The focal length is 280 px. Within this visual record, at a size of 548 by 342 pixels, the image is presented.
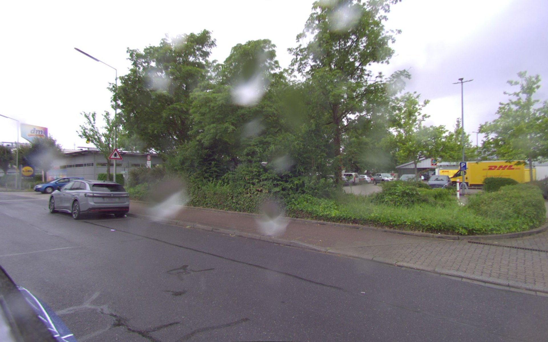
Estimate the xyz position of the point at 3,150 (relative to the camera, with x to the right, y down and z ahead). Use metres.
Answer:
(-47.38, -3.37, 50.62)

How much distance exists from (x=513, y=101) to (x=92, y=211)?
2705 cm

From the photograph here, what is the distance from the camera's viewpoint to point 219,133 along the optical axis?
471 inches

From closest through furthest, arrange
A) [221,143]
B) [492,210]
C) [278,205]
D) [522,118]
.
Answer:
[492,210] < [278,205] < [221,143] < [522,118]

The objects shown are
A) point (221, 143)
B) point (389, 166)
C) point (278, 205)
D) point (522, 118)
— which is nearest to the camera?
point (278, 205)

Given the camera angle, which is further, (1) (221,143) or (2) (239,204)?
(1) (221,143)

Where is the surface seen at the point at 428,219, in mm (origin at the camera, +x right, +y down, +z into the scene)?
(4109, 1236, 7356)

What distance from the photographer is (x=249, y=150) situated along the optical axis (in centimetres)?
1200

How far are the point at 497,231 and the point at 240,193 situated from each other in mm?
8067

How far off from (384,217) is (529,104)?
2132 cm

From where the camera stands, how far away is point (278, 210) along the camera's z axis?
1021 cm

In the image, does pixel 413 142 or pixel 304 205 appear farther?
pixel 413 142

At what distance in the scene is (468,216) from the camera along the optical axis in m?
7.31

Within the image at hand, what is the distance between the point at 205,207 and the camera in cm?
1291

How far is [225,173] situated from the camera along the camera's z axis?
1381 cm

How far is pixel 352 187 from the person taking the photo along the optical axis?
9.69 meters

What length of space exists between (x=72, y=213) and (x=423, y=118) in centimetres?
2776

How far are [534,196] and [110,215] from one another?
13.8 metres

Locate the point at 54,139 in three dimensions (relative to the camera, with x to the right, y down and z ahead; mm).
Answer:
(-28447, -3927, 37625)

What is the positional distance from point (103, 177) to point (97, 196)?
3013cm

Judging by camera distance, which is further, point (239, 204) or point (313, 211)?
point (239, 204)

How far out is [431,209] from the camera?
828 cm

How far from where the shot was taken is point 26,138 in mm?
37995
